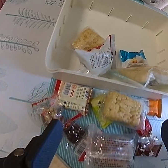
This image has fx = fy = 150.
What distance is the white bin at (74,17) from the camera at, in mm?
406
Along the viewing direction, how far away is the rice-puff pack at (122,109), in mm?
321
Check whether the rice cracker at (85,38) lies at a greater depth than the white pouch at (97,58). (yes/no)
yes
What's the depth to the blue packet at (132,56), in mm?
389
Length of the straight line joining the white bin at (74,17) and the blue packet at (132,56), in mm?
198
